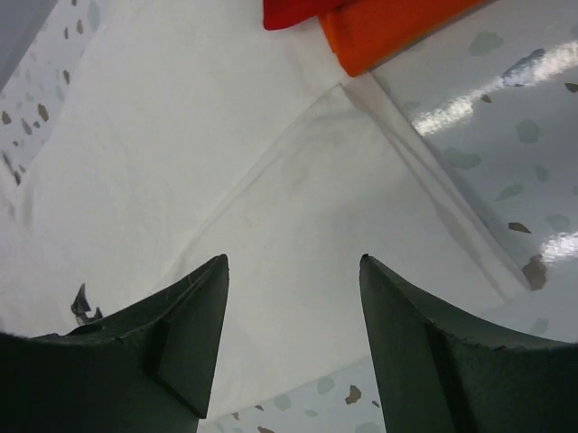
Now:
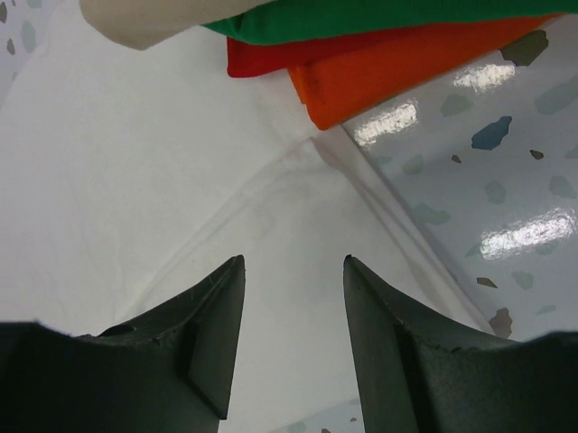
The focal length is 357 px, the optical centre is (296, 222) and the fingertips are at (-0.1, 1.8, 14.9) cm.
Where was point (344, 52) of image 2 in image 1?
out of view
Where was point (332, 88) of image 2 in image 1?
[360, 31]
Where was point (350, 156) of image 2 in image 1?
[379, 102]
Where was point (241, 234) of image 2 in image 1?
[275, 185]
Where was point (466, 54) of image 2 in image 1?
out of view
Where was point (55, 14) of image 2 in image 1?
out of view
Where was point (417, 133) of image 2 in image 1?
[446, 76]
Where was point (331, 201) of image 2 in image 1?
[360, 148]
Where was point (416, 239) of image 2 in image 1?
[445, 184]
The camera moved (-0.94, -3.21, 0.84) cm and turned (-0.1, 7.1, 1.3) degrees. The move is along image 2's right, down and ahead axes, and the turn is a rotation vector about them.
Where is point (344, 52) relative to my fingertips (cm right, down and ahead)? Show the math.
In image 1: out of view, so can't triangulate
Depth ~ 15.9 cm
Right of the camera = (x - centre x) * depth / focal length = (344 - 296) * 15.9 / 357 = 2.1 cm
Down from the camera = (y - centre y) * depth / focal length = (52 - 222) * 15.9 / 357 = -7.6 cm
Offset = (right, down, depth) - fingertips = (2.1, -7.6, 15.9) - (-0.1, 1.8, 14.9) = (2.2, -9.4, 1.0) cm
Would closing now pinch that exact spot? no
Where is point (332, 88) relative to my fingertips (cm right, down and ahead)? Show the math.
In image 1: (360, 31)
Lens distortion: small
Corrected for the turn = (360, 31) rotated by (0.1, -7.1, -1.3) degrees = (311, 32)
Disparity in y = 32 - 88 = -56 px
Pixels from centre = 32 - 222 = -190 px
Depth = (focal length * move down - pixels from centre * move ahead) / disparity = (357 * (-3.21) - (-190) * 0.84) / (-56) = (-1145.97 - (-159.6)) / (-56) = -986.37 / (-56) = 17.6 cm
Right of the camera = (x - centre x) * depth / focal length = (332 - 296) * 17.6 / 357 = 1.8 cm
Down from the camera = (y - centre y) * depth / focal length = (88 - 222) * 17.6 / 357 = -6.6 cm
Offset = (right, down, depth) - fingertips = (1.8, -6.6, 17.6) - (-0.1, 1.8, 14.9) = (1.9, -8.4, 2.7) cm
Would closing now pinch that exact spot? no
